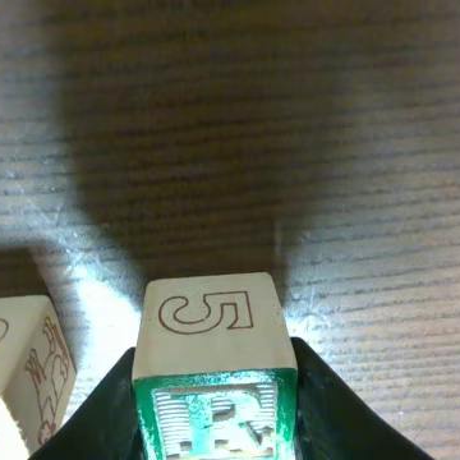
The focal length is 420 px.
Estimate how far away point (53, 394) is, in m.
0.095
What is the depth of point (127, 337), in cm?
10.8
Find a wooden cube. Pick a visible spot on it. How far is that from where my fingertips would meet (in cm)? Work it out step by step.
Where the fingertips would meet: pixel (204, 380), depth ≈ 9.5 cm
Wooden cube: pixel (214, 364), depth ≈ 7.6 cm
Forward = object depth − fingertip depth = 7.6 − 9.5 = -1.9 cm
Right of the fingertips ≈ 0.2 cm
Down from the fingertips ≈ -1.0 cm
Distance = √(forward² + right² + down²) = √((-1.9)² + 0.2² + (-1.0)²) = 2.2 cm
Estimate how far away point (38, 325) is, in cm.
9.4
